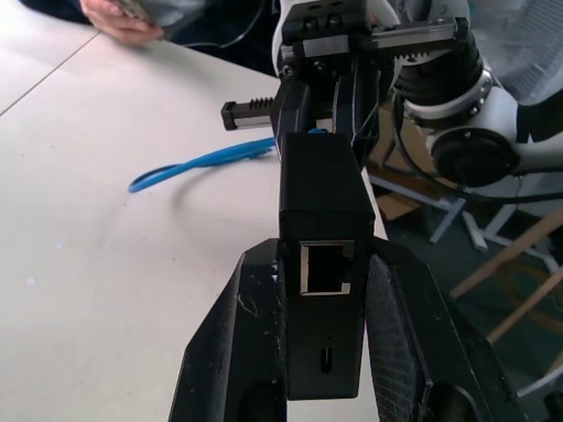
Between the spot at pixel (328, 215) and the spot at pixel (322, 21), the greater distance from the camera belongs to the spot at pixel (322, 21).
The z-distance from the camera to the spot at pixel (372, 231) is 9.0cm.
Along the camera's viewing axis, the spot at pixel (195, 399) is 6.0cm out.
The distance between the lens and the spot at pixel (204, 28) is 65.1cm.
